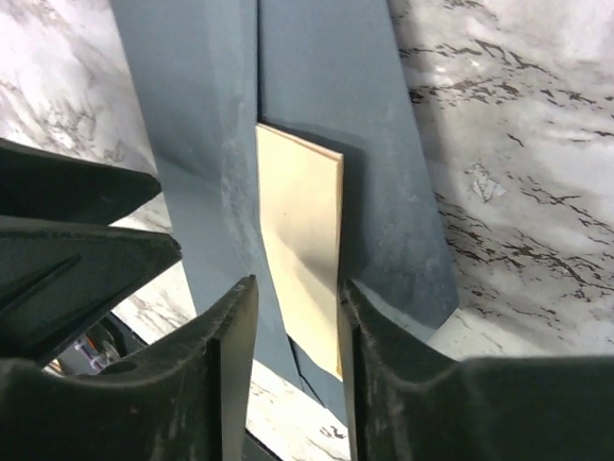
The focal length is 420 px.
farther from camera: the surface at 484,311 or the surface at 260,336?
the surface at 260,336
Please determine how far apart the surface at 102,91 and the surface at 536,212 are. In m, please.
0.218 m
I'd like to know the distance between the surface at 375,99 and the surface at 368,198. In m, please.
0.033 m
